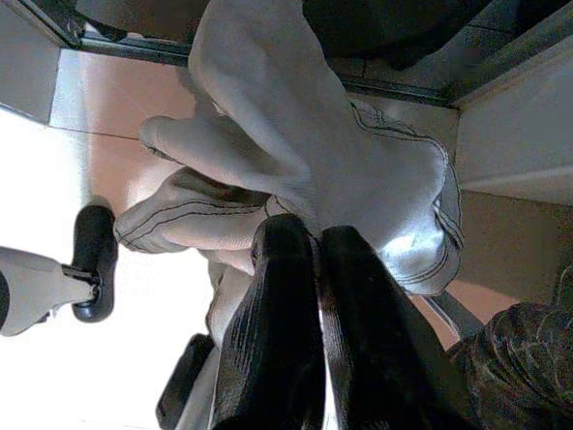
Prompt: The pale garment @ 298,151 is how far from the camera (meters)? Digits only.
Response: 0.13

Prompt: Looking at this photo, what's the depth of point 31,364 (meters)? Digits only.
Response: 0.65

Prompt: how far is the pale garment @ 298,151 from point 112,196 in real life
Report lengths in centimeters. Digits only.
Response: 59

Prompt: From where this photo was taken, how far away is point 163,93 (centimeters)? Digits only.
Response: 64

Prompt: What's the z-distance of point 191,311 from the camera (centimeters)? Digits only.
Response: 66

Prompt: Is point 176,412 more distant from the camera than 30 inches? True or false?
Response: false

